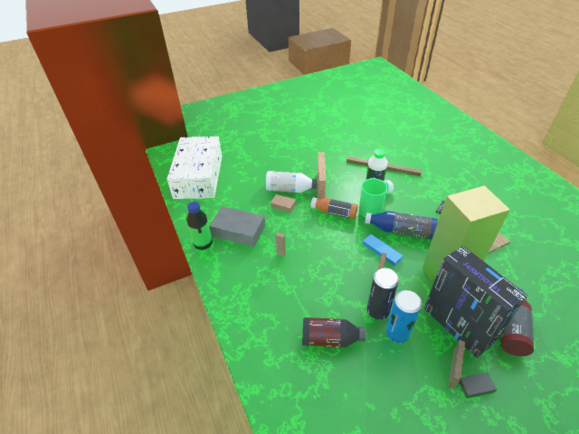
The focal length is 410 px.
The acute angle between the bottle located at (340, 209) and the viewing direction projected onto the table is 70°.
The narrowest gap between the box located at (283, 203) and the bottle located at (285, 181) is 1.8 cm.
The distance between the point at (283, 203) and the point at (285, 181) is 7.3 cm.
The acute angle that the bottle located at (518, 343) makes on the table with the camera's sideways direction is 69°.
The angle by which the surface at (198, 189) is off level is 90°.
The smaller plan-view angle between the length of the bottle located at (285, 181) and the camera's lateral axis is 7°.
